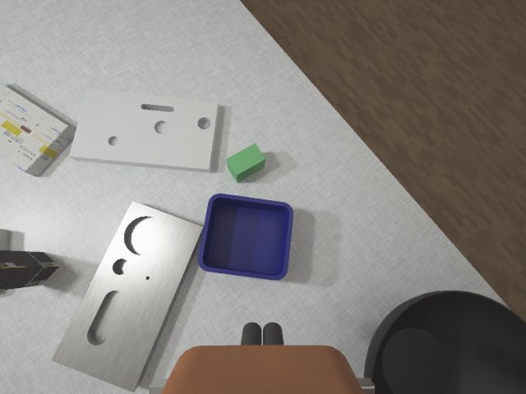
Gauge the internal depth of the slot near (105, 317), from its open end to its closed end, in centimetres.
1 cm

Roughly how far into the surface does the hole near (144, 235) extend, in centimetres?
1 cm

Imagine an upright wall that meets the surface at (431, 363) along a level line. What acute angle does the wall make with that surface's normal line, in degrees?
0°

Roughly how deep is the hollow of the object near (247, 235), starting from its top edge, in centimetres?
4 cm

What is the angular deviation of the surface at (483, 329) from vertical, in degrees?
34°

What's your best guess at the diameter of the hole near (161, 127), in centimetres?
2 cm

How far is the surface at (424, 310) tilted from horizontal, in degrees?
48°

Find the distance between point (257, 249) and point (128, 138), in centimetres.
22 cm

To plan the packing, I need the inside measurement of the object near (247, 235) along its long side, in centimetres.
9 cm

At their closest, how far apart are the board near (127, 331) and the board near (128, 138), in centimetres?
5 cm

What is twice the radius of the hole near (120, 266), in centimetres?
2 cm

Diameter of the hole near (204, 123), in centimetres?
2 cm

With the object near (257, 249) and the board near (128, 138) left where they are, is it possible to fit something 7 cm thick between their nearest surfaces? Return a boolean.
false

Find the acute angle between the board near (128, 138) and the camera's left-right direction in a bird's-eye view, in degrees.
4°

